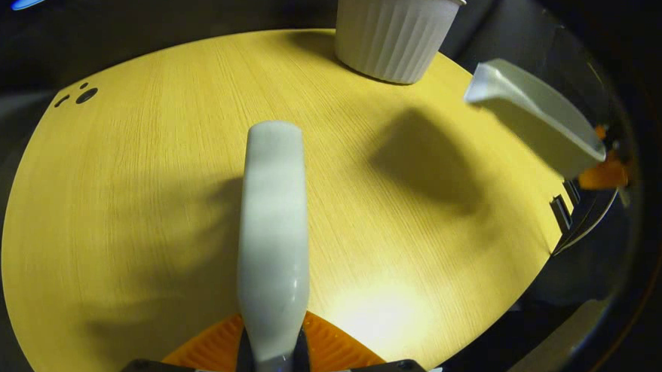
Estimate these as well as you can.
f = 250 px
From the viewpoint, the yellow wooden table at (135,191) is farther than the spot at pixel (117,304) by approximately 6.5 centimeters.
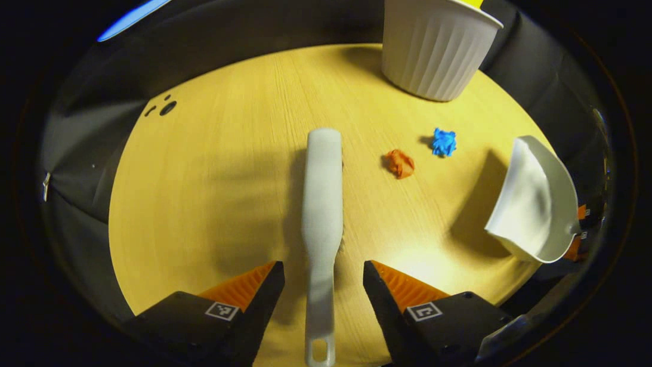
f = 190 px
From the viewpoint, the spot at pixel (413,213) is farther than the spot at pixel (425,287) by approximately 11.9 centimeters.
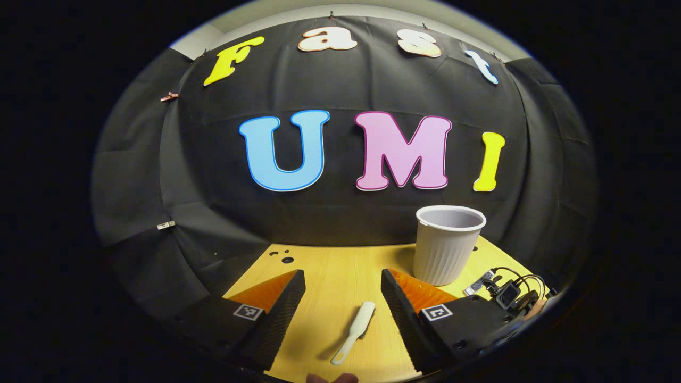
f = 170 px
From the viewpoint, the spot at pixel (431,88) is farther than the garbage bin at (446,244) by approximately 7.8 centimeters.
